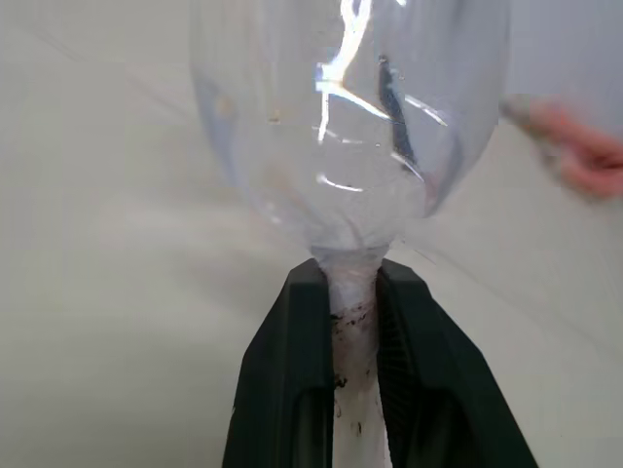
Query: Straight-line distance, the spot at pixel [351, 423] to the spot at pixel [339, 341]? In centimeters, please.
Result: Approx. 1.9cm
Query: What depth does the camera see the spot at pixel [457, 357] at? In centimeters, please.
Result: Approx. 6.4cm
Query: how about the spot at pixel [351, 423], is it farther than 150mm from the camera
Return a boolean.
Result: False
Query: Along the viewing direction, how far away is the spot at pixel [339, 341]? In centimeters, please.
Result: Approx. 7.9cm
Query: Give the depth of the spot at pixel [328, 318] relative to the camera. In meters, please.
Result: Approx. 0.068m
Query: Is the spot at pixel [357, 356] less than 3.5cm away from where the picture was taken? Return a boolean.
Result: False
